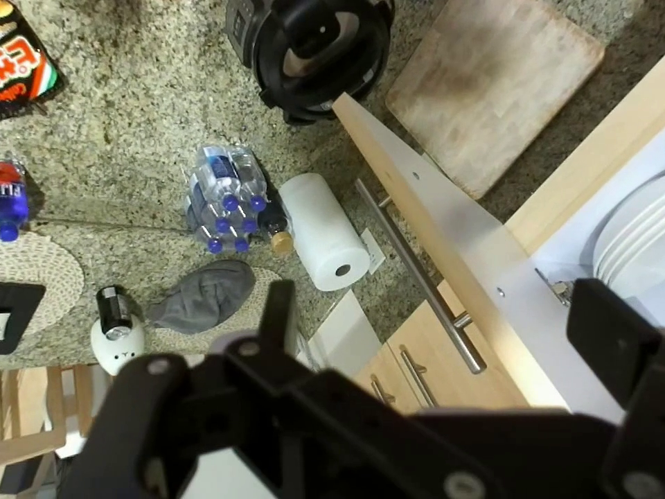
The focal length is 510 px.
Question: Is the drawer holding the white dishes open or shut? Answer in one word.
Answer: Open

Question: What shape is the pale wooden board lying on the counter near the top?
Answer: It is rectangular with rounded corners.

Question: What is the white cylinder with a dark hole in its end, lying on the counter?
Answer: It is a roll of paper towels.

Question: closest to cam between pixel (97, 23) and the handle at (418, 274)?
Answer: The handle at (418, 274).

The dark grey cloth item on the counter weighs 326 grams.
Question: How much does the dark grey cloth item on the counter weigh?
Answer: It weighs 326 grams.

